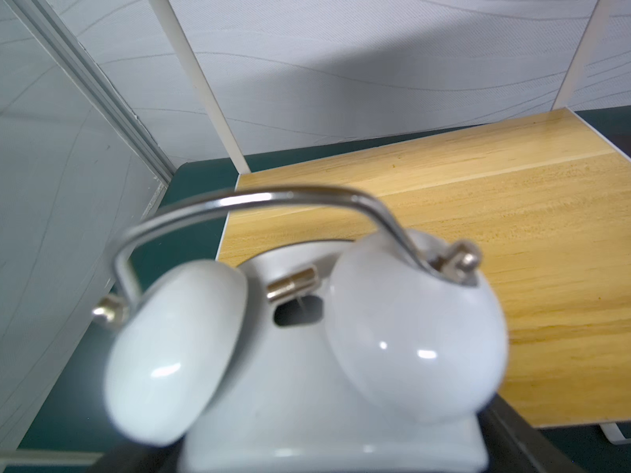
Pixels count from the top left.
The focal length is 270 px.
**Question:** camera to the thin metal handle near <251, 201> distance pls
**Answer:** About 6.0 centimetres.

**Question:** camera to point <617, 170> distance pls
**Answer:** About 17.2 centimetres.

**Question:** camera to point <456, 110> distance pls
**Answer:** About 47.1 centimetres.

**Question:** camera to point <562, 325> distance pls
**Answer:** About 13.0 centimetres.

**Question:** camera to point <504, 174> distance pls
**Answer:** About 19.2 centimetres.

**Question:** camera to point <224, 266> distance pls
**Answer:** About 7.6 centimetres.

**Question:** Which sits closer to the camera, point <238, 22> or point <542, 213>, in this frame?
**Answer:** Point <542, 213>.

